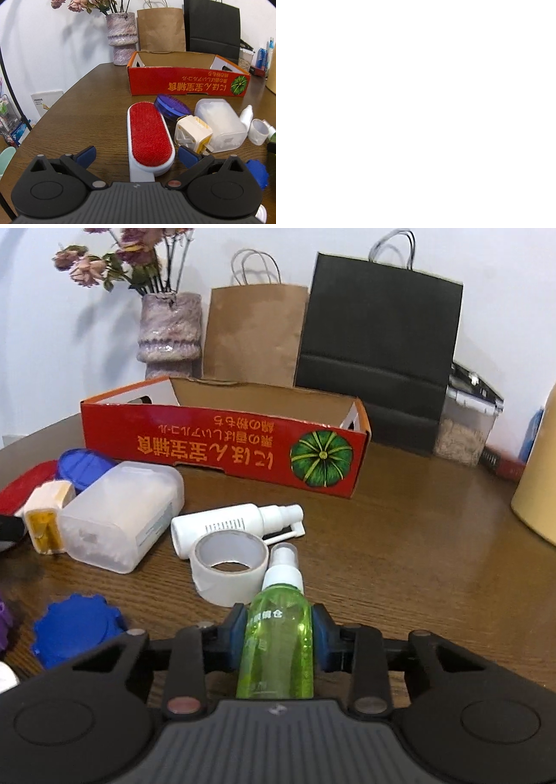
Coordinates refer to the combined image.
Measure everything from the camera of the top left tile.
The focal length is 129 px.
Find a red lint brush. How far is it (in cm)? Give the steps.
Position in the image: (149, 136)
Opposite edges: (128, 146), (168, 132)
Size in pixels = sqrt((168 - 128)^2 + (146 - 132)^2) = 42 px
True size: about 5.5 cm
Depth = focal length * true size / size in pixels = 129 * 5.5 / 42 = 16.9 cm
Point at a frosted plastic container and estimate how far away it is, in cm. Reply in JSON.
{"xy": [221, 124], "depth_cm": 15.5}
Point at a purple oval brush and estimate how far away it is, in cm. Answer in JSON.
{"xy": [172, 108], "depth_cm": 19.0}
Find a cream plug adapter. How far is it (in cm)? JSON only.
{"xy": [191, 134], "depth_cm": 14.2}
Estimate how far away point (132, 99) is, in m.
0.297
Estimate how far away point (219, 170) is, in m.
0.064
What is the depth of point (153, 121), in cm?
18.2
